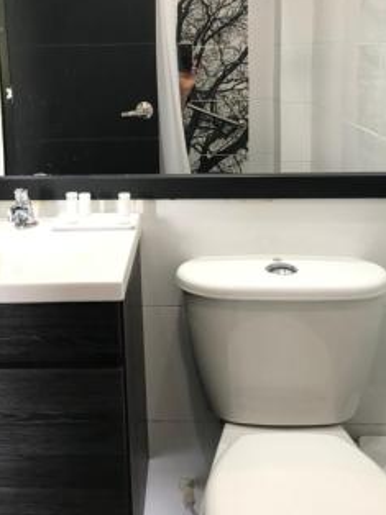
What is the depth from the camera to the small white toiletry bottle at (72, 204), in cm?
149.1
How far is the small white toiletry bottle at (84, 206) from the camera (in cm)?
150.0
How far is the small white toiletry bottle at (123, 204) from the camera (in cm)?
148.3
